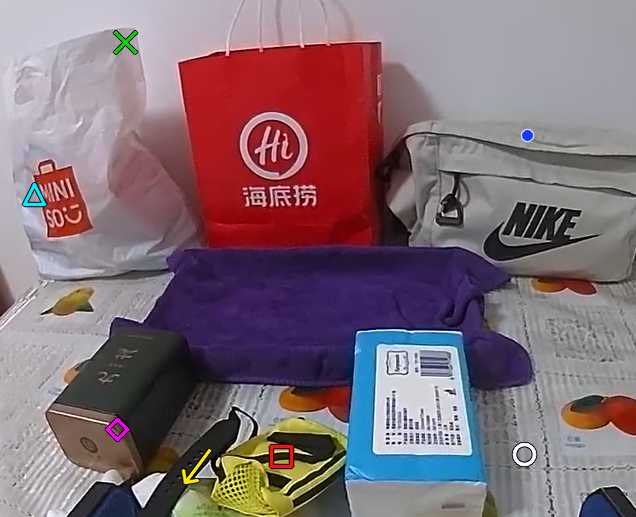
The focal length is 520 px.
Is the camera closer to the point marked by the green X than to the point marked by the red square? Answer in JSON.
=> {"result": false}
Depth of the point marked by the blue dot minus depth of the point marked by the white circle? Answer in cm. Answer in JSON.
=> {"result_cm": 23.2}
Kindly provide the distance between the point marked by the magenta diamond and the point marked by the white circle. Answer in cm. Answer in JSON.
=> {"result_cm": 31.2}
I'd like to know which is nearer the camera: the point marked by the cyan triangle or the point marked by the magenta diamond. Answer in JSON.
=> {"result": "point marked by the magenta diamond"}
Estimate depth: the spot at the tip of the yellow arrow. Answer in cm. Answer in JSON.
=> {"result_cm": 30.9}
